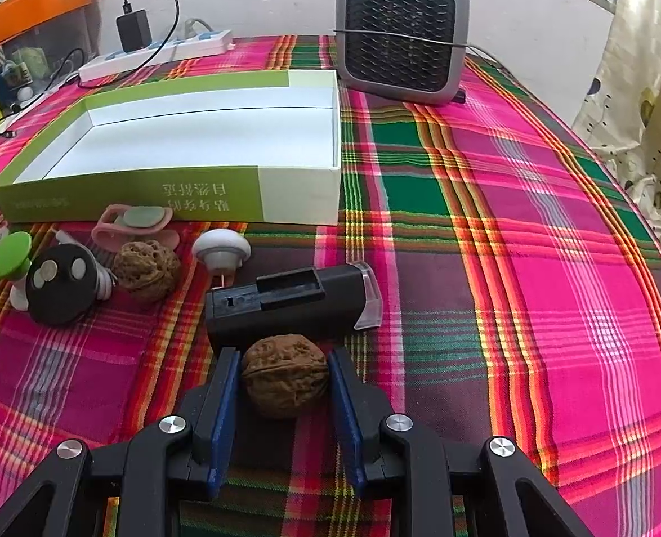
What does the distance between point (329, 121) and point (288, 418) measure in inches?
8.43

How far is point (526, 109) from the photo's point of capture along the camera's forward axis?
0.328m

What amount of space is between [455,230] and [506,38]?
1.819ft

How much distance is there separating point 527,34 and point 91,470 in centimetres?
75.0

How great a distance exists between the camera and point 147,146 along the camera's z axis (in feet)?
0.750

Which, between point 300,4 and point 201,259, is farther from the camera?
point 300,4

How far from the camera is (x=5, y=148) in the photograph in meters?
0.261

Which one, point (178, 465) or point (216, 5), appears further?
point (216, 5)

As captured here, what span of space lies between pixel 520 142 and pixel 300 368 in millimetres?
279

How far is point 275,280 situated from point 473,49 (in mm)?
608

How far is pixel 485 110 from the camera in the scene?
30.2 cm

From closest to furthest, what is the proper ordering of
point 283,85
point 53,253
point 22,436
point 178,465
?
point 178,465
point 22,436
point 53,253
point 283,85

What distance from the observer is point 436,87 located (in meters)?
0.265

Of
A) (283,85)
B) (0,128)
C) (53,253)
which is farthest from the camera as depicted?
(0,128)

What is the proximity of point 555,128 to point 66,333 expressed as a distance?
45.9 cm

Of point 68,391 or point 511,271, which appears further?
point 511,271

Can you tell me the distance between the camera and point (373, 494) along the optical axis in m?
0.063

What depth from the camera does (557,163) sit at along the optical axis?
0.813 ft

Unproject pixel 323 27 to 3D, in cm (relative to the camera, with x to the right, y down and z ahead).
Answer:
(0.3, -42.4, 50.6)

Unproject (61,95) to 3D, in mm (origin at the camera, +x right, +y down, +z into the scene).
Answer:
(-408, -279, 369)

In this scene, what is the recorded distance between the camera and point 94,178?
14.8cm

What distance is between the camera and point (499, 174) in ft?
0.728

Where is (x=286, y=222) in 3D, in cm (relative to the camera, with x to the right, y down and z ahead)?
(-2.2, -2.3, 17.4)
